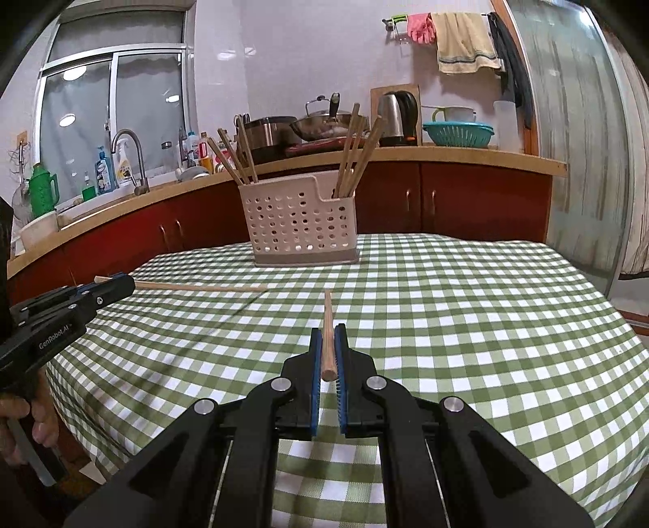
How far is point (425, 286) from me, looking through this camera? Looks like 30.8 centimeters.
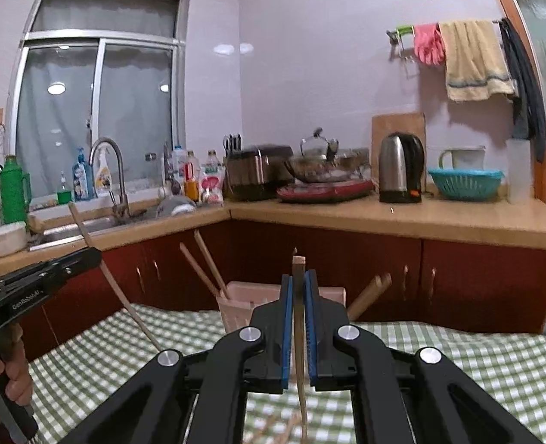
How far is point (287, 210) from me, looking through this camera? Looks like 85.8 centimeters.
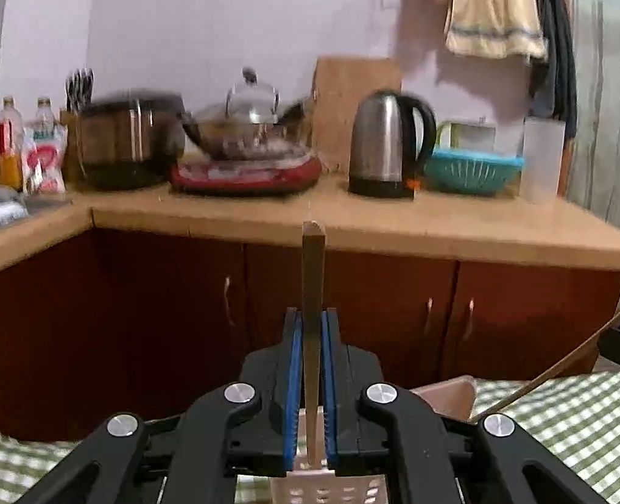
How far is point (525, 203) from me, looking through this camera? Looks like 81.4 centimeters.
